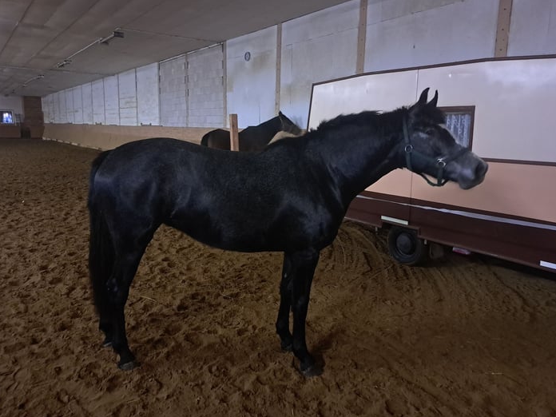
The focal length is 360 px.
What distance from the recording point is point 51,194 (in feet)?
27.0

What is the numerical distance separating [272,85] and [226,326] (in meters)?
7.23

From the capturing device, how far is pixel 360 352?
2.85 meters

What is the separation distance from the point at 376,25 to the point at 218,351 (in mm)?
6277

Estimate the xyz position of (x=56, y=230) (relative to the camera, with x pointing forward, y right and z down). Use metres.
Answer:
(5.70, -3.50, 0.34)

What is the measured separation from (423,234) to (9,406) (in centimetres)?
397

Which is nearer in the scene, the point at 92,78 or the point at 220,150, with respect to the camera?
the point at 220,150

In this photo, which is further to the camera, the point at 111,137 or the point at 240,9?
the point at 111,137

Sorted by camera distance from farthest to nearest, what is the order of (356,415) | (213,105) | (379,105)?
1. (213,105)
2. (379,105)
3. (356,415)

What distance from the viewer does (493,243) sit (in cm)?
371

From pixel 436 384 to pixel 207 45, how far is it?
11.4 meters

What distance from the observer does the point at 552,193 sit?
327cm

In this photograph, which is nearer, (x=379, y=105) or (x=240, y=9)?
(x=379, y=105)

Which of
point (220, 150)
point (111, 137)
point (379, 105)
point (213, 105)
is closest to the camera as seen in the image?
point (220, 150)

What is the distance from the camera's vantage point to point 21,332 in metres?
2.94

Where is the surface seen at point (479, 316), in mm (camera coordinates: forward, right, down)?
(3459, 1888, 1012)

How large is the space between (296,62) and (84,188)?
6.12 metres

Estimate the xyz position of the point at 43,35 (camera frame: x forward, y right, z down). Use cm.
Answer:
(1080, -708, -522)

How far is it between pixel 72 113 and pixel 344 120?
99.2 ft

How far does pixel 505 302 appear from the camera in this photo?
3.72 metres

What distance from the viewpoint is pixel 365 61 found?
6873mm

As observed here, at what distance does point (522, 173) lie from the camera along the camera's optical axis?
3434 mm

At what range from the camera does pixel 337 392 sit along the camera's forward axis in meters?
2.40
